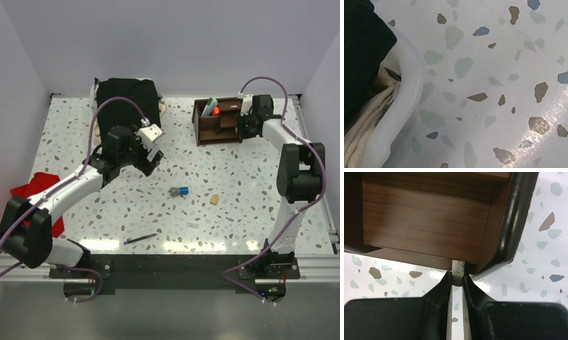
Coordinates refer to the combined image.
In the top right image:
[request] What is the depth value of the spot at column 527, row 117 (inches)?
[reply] 11.3 inches
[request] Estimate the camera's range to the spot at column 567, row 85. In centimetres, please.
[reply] 28.9 centimetres
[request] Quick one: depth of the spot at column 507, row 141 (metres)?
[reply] 0.285 metres
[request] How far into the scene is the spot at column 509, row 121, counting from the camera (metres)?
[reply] 0.291 metres
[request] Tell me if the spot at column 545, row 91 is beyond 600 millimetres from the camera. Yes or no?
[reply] no
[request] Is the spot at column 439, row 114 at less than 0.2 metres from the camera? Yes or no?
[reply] no
